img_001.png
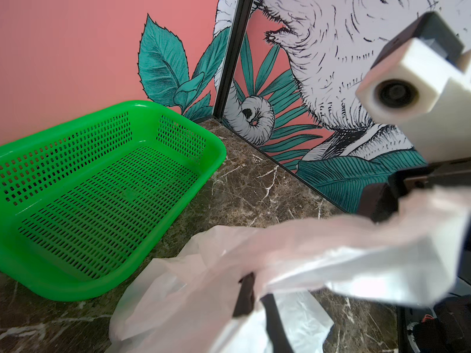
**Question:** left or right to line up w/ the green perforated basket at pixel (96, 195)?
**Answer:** left

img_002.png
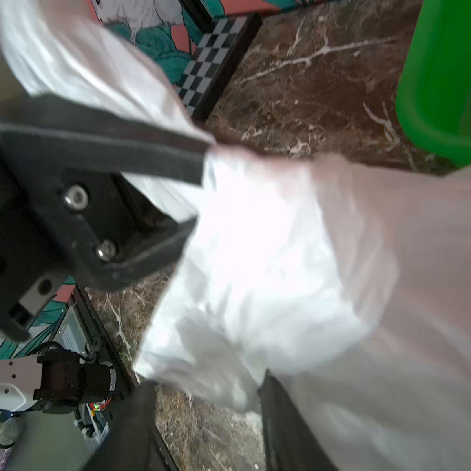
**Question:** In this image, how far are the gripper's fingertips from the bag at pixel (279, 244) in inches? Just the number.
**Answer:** 2.5

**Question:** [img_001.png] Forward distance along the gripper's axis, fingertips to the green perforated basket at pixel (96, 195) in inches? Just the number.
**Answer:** 10.3

